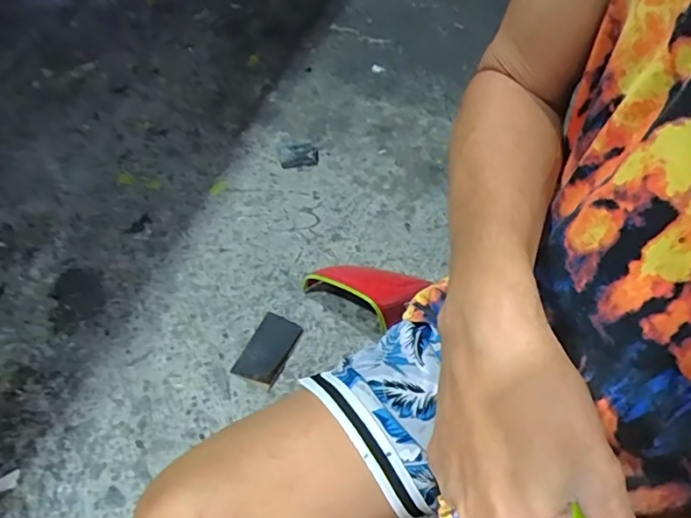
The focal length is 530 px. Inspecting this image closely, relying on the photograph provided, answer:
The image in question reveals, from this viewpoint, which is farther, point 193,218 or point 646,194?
point 193,218

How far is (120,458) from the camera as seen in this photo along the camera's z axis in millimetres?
773

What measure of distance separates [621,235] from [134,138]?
1078mm

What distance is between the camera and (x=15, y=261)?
96.2cm

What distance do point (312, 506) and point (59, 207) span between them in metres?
0.89

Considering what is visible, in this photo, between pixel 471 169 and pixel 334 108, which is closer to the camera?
pixel 471 169

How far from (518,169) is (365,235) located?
2.218 ft

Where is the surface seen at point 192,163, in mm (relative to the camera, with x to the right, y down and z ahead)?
(-311, -195, 1078)

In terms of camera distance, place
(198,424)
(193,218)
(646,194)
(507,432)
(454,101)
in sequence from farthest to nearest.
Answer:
(454,101), (193,218), (198,424), (646,194), (507,432)

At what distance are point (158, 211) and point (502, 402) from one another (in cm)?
91.6

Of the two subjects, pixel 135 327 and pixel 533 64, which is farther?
pixel 135 327

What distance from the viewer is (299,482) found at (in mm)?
364

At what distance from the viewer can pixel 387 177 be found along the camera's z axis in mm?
1047

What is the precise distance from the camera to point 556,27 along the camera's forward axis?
0.959ft

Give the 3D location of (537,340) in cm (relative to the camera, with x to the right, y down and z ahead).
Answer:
(8.0, 3.4, 22.1)

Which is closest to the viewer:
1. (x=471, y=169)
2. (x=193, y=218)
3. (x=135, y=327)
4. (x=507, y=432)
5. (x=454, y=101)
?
(x=507, y=432)

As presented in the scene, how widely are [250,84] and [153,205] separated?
375mm

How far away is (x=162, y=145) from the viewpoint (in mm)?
1126

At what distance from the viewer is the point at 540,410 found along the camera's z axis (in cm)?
21.3

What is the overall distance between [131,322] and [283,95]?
0.59 metres

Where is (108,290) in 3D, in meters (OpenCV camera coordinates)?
(-0.417, 0.055, 0.934)

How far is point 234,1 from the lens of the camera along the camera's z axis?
1347mm

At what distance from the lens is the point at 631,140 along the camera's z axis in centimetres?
25.3
